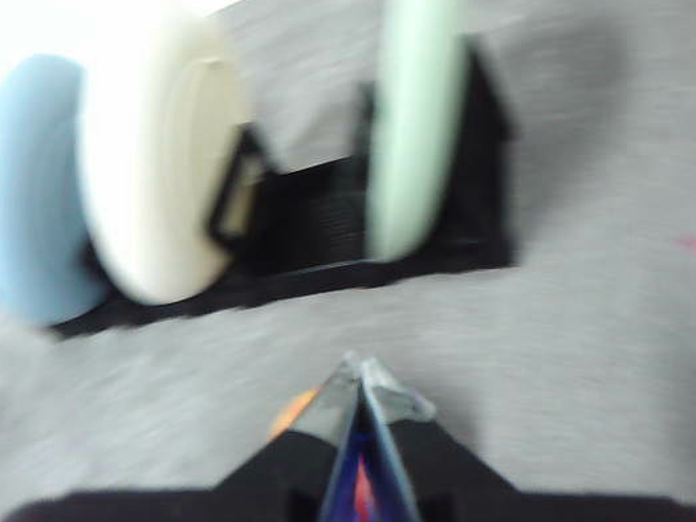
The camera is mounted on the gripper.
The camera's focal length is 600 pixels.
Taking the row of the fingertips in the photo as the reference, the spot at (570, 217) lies above it.
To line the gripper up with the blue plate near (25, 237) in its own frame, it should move 8.2 inches to the left and 2.0 inches down.
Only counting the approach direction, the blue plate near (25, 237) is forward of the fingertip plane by 9.5 inches.
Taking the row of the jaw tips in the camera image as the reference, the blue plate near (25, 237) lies above it.
